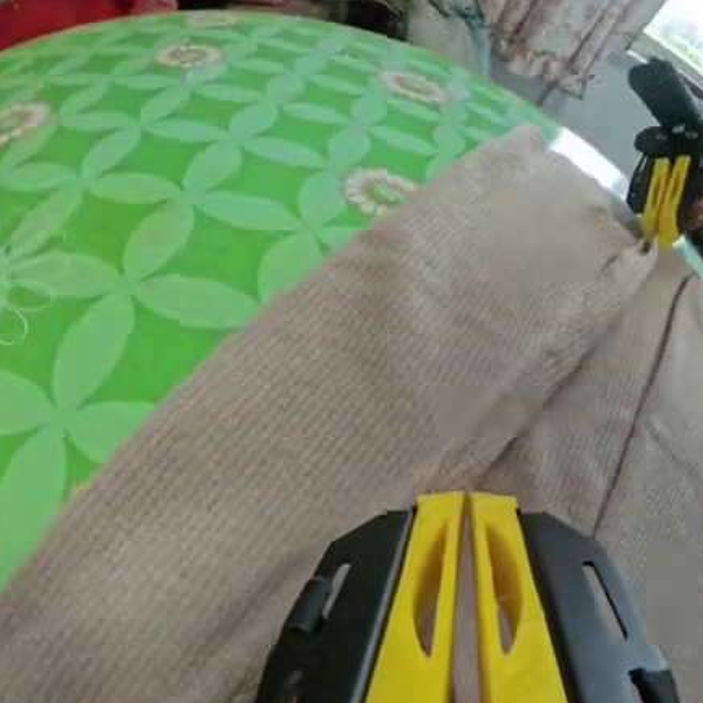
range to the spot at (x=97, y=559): 14 cm
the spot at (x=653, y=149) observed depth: 40 cm
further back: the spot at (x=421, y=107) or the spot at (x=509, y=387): The spot at (x=421, y=107)
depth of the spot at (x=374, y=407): 21 cm
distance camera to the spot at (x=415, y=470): 19 cm
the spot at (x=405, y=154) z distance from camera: 37 cm
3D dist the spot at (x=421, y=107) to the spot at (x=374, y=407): 37 cm
